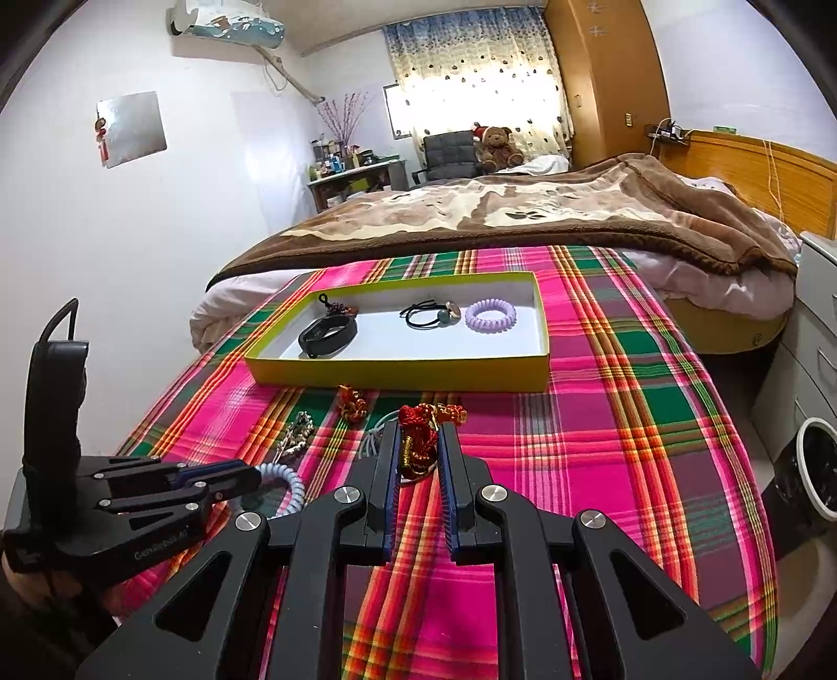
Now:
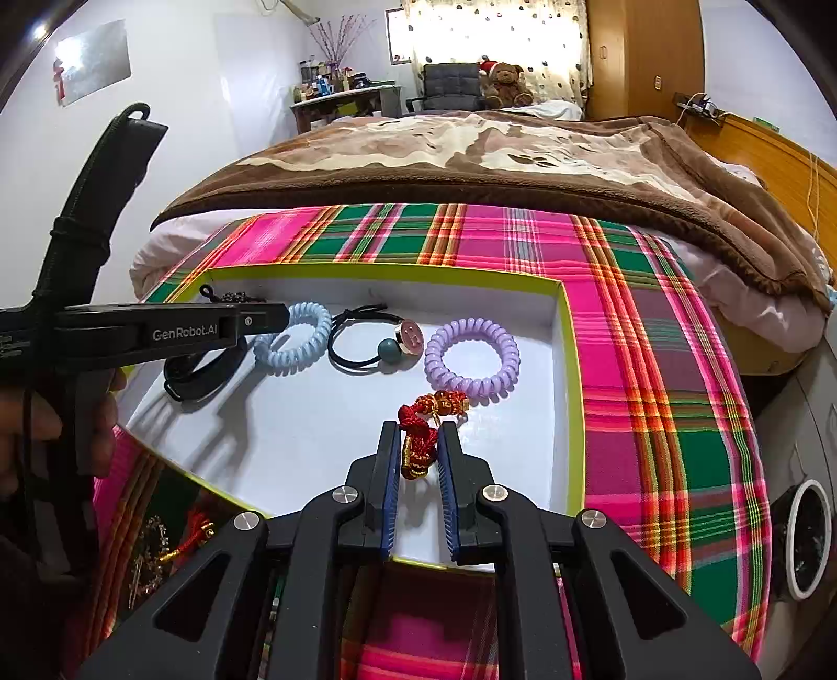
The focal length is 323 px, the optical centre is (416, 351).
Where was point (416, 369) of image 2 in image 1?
[460, 324]
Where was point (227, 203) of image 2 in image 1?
[284, 265]
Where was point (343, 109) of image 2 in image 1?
[356, 185]
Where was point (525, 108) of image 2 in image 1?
[518, 167]
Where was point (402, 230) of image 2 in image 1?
[438, 268]
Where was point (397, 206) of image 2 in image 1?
[431, 256]
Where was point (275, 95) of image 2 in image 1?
[294, 173]
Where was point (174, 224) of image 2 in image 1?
[235, 281]
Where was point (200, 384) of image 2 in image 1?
[330, 344]
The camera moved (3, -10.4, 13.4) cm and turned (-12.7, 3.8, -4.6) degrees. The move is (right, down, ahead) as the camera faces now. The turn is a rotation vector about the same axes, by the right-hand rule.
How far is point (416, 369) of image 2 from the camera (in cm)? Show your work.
In image 1: (460, 324)
Lens distortion: small
Without the rotation = (460, 324) rotated by (12.7, -3.8, 4.6) degrees = (445, 253)
Shift in y = 253 − 369 = -116 px
Pixels from centre = 253 − 351 = -98 px
Depth = (focal length × move down − pixels from centre × move ahead) ÷ shift = (323 × (-10.4) − (-98) × 13.4) ÷ (-116) = (-3359.2 − (-1313.2)) ÷ (-116) = -2046 ÷ (-116) = 17.6 cm
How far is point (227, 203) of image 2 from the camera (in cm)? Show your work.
In image 1: (284, 265)
Lens distortion: too large to triangulate
Depth ≈ 52.8 cm
